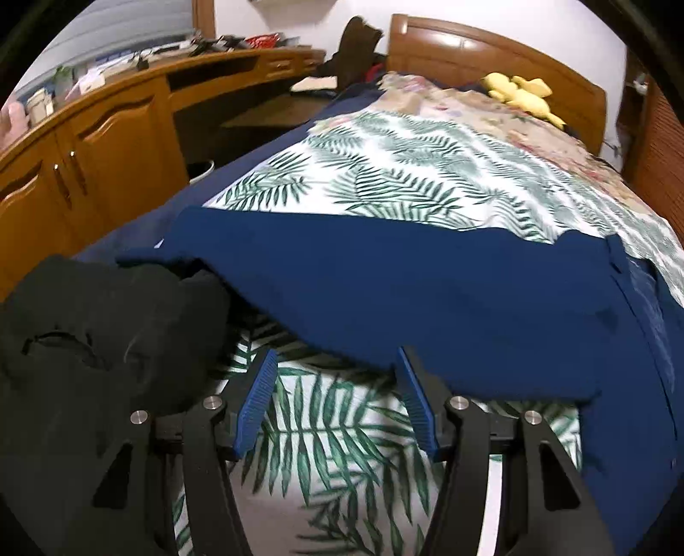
Can you tell how far the spot at (169, 377) is from the camera?
Options: 0.046 metres | 0.089 metres | 0.331 metres | 0.172 metres
0.089 metres
Say how much deeper the spot at (384, 327) sits than the spot at (267, 452).
Options: 0.023 metres | 0.037 metres | 0.060 metres | 0.096 metres
0.037 metres
What distance separates the spot at (427, 260) from the camera?
Options: 0.061 metres | 0.103 metres | 0.291 metres | 0.173 metres
0.173 metres
